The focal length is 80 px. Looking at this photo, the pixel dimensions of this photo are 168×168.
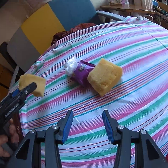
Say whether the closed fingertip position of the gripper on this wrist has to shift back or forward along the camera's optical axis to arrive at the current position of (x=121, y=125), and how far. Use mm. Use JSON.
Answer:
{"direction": "back", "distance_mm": 55}

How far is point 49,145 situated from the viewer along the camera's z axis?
4.6 centimetres

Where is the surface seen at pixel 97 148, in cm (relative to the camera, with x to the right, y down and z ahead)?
(2.6, 12.9, 11.8)

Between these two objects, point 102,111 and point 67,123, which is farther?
point 102,111

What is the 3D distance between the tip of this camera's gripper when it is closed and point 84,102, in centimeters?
5.5

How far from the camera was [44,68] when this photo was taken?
0.985 feet

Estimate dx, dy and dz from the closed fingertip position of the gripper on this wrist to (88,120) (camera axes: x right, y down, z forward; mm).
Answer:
(2, 31, 31)

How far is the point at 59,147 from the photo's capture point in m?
0.144

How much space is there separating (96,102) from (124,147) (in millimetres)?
129

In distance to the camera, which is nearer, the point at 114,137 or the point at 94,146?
the point at 114,137

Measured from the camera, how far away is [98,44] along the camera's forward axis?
0.846ft

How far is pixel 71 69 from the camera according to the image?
0.199 m

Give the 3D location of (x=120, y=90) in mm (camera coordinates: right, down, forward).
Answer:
(80, 13, 161)

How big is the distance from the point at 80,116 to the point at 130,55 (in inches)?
8.38

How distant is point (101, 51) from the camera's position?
0.772ft

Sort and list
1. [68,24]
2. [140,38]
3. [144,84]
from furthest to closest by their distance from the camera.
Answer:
1. [68,24]
2. [140,38]
3. [144,84]

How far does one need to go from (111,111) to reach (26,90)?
0.587 ft

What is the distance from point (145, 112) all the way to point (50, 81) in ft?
0.938

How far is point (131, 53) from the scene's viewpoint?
0.632 feet

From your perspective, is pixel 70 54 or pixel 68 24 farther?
pixel 68 24

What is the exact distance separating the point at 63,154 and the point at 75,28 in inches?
23.65

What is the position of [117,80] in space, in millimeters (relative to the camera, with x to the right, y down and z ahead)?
(70, -9, 158)

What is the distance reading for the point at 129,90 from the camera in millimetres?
154

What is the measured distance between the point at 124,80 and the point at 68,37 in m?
0.305

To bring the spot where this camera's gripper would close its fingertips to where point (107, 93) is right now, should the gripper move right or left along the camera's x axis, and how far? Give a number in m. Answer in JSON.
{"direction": "right", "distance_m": 0.044}

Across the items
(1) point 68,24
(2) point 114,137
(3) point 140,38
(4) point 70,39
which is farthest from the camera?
(1) point 68,24

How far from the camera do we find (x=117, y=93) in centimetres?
16.1
